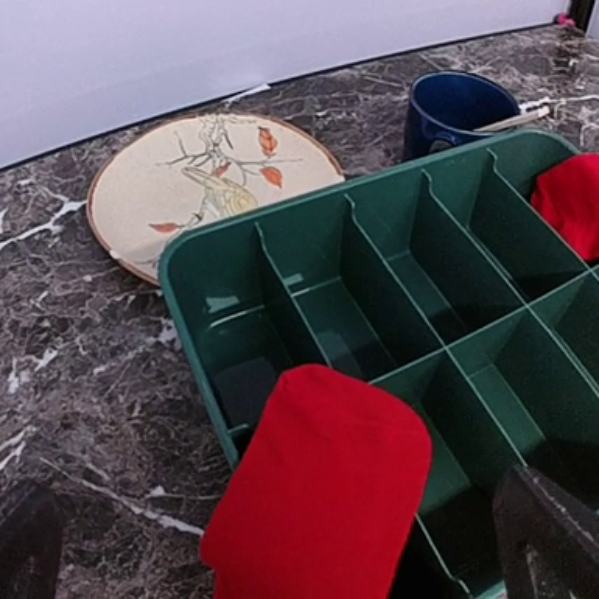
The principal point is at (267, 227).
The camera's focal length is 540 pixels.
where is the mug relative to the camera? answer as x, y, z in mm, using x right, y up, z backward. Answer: (156, 104, -425)
